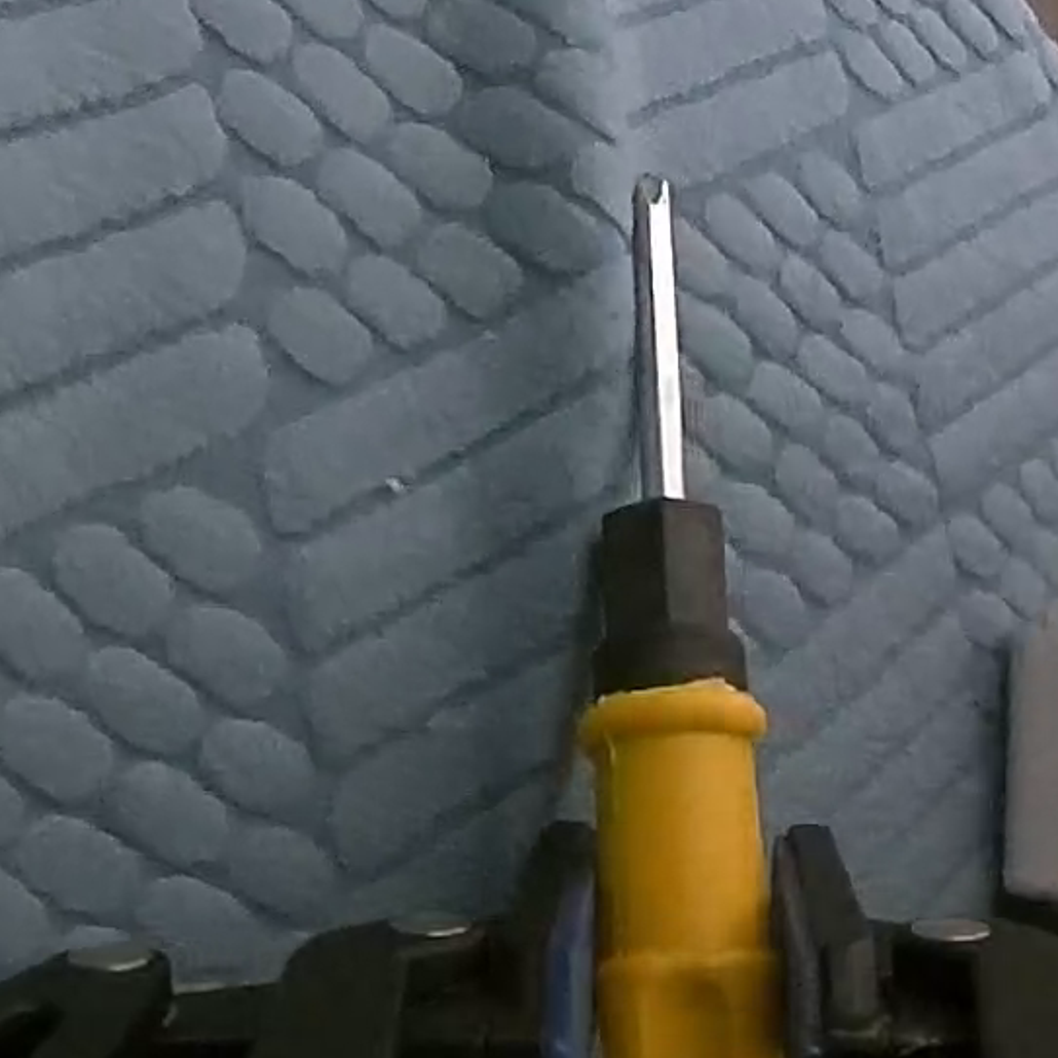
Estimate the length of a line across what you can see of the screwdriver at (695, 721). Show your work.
Physical size: about 1.8 cm
Edges: (581, 728), (764, 717)
Apparent size = sqrt((764 - 581)^2 + (728 - 717)^2) = 183 px
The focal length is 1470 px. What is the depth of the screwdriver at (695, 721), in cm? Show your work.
Depth = focal length * physical size / apparent size = 1470 * 1.8 / 183 = 14.5 cm
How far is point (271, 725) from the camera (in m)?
0.15
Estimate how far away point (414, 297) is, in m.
0.17
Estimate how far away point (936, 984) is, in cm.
10.5
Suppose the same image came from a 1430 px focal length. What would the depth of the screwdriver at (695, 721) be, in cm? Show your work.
Depth = focal length * physical size / apparent size = 1430 * 1.8 / 183 = 14.1 cm
